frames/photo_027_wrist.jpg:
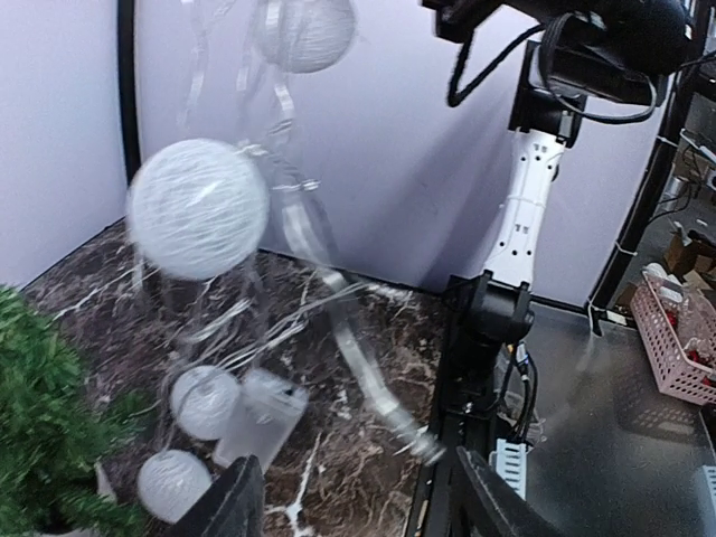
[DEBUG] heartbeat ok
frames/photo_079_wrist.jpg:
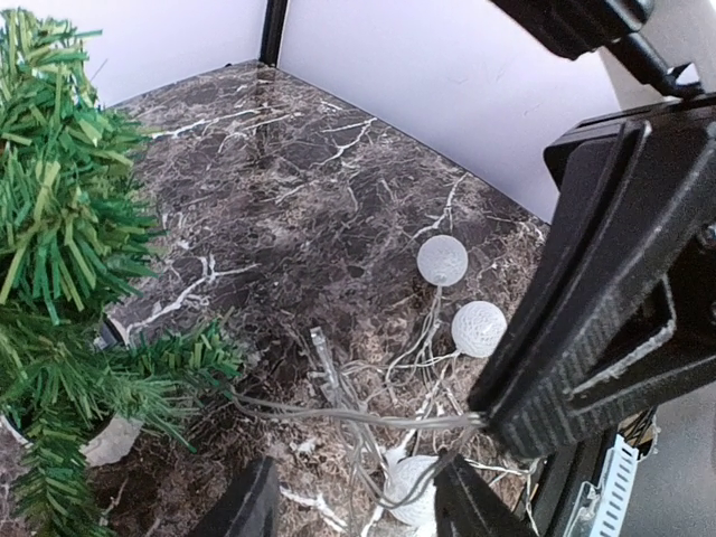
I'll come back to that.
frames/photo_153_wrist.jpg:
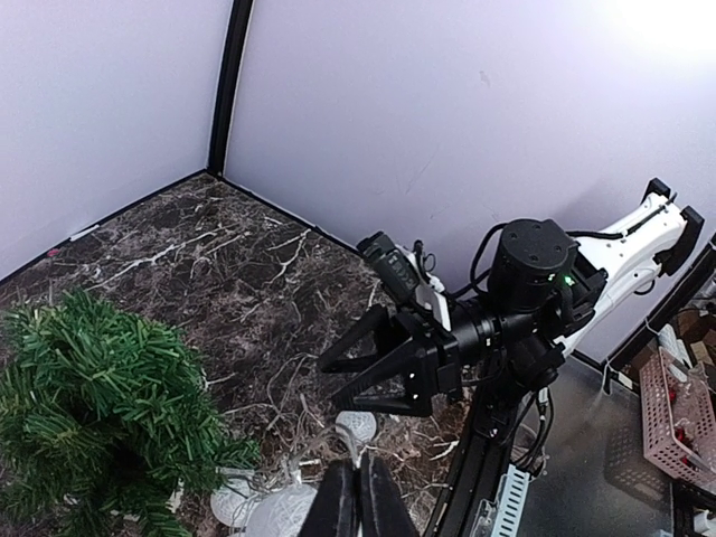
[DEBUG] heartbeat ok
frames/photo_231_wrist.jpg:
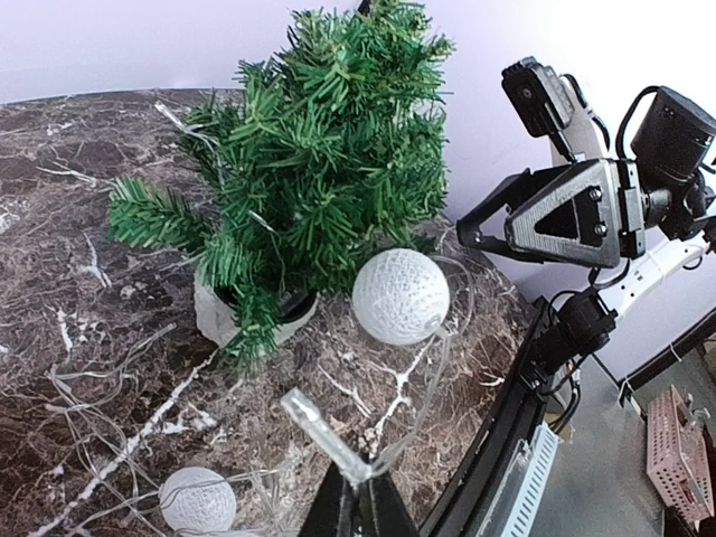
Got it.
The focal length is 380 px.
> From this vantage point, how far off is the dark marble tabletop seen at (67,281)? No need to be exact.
11 inches
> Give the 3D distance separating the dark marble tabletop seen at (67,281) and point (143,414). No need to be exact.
5 inches
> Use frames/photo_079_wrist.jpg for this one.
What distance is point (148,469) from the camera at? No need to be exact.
9 inches
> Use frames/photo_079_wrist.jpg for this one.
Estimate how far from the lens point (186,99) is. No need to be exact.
20 inches
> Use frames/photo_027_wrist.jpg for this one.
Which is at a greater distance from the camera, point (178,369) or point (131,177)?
point (131,177)
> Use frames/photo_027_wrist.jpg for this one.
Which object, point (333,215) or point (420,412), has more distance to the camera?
point (333,215)
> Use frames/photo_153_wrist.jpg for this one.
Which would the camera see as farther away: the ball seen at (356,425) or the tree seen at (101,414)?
the ball
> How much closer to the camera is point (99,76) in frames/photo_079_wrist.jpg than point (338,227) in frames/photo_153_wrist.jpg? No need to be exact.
15 inches
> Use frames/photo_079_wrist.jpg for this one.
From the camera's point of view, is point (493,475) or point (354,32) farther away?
point (354,32)
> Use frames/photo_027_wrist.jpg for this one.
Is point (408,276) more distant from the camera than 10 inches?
yes
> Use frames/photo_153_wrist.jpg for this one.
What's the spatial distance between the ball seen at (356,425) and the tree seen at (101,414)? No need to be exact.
14 inches
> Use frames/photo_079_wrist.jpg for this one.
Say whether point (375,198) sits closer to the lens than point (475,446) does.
no
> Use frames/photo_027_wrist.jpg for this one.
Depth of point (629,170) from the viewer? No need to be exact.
20 inches
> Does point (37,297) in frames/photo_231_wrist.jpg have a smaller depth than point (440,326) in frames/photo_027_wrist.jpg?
yes
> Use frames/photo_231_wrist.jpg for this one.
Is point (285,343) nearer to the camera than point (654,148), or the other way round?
point (654,148)
